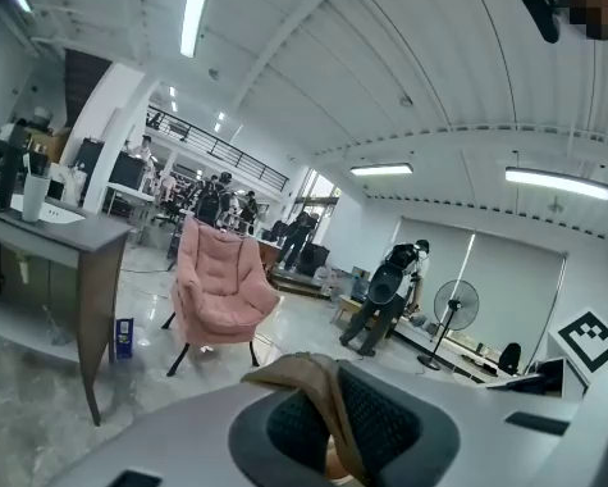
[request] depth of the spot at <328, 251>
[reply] 5.24 m
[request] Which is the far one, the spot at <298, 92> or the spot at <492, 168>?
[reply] The spot at <298, 92>
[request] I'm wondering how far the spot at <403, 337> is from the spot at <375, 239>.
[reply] 2.35 m
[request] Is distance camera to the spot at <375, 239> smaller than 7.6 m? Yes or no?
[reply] Yes
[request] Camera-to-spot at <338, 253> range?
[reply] 5.12 m
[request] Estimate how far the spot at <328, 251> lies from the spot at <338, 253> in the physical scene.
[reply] 0.29 m
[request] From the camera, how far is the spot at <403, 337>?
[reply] 2.99 m
